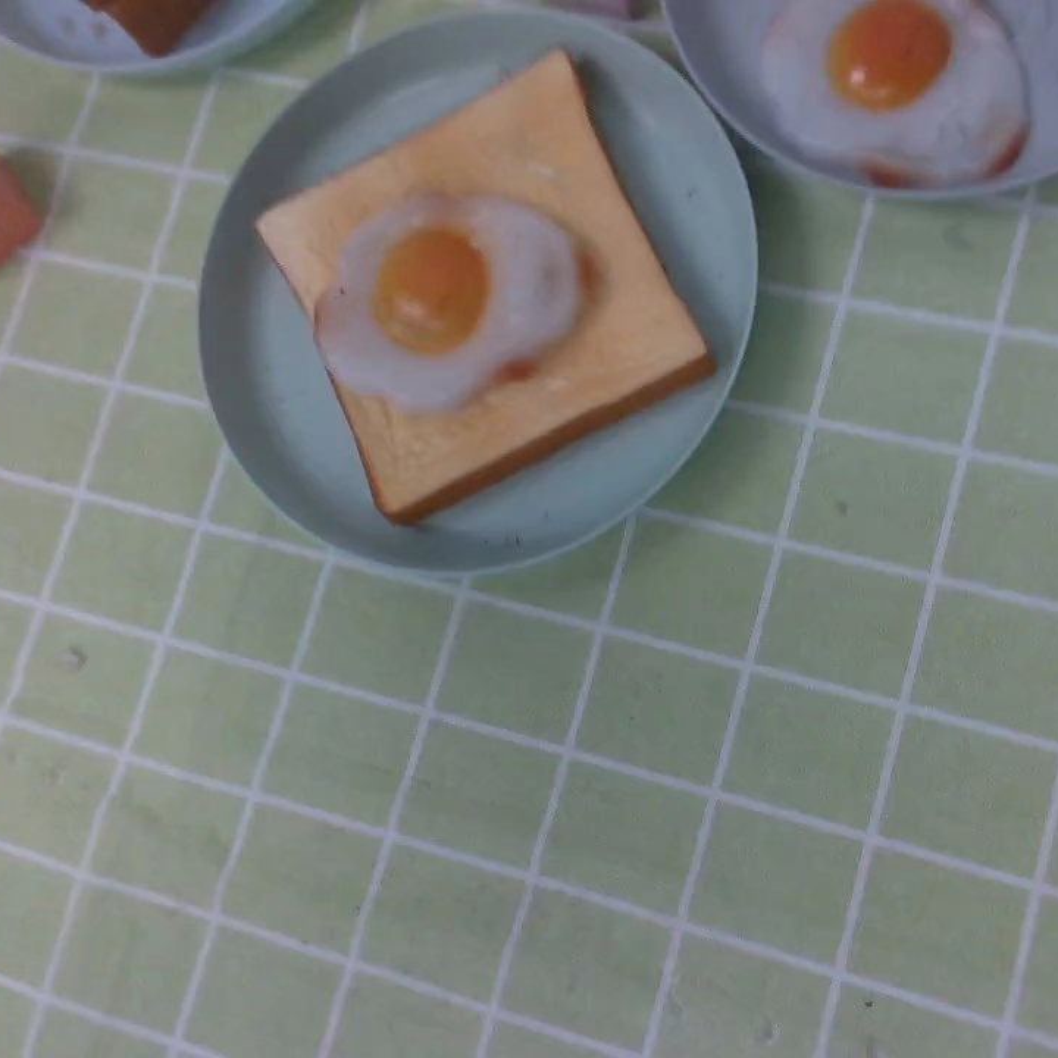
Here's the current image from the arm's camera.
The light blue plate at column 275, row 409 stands 19 mm high.
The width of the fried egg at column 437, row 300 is 89 mm.
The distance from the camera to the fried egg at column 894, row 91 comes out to 417 mm.
